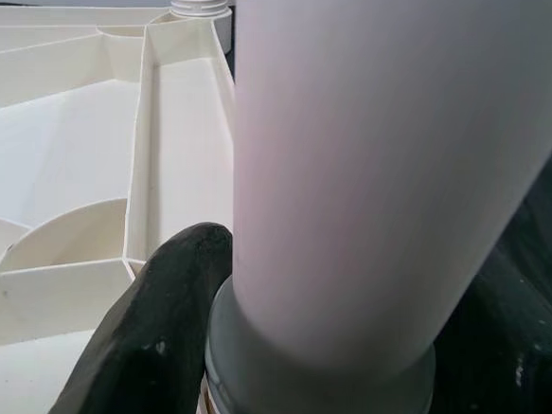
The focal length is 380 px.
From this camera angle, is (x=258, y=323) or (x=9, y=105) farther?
(x=9, y=105)

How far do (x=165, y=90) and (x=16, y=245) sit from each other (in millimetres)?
175

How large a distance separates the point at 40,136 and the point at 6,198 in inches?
2.78

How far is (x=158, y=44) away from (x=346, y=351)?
320mm

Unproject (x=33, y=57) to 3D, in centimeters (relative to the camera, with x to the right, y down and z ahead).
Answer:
(-18.9, -11.7, 29.3)

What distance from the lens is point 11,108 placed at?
10.77 inches

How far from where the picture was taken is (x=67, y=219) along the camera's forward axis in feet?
0.523

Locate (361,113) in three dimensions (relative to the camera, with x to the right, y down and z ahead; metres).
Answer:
(0.010, -0.011, 0.043)

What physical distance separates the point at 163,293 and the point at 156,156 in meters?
0.172

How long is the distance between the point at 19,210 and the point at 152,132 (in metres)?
0.090

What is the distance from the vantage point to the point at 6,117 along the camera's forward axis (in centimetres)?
26.4

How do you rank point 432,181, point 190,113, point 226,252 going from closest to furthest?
point 432,181 → point 226,252 → point 190,113

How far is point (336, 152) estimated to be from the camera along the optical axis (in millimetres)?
46

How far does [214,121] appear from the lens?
0.243m

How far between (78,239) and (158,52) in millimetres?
212

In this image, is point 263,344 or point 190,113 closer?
point 263,344

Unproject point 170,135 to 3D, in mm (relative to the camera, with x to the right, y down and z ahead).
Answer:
(-65, -44, 235)

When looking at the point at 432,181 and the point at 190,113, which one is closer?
the point at 432,181

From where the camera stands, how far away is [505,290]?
59 mm

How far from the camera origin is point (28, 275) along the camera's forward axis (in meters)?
0.123

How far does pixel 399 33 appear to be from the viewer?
38 mm

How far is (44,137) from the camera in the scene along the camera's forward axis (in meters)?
0.243

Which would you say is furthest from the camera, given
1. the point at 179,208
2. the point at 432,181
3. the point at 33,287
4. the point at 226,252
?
the point at 179,208
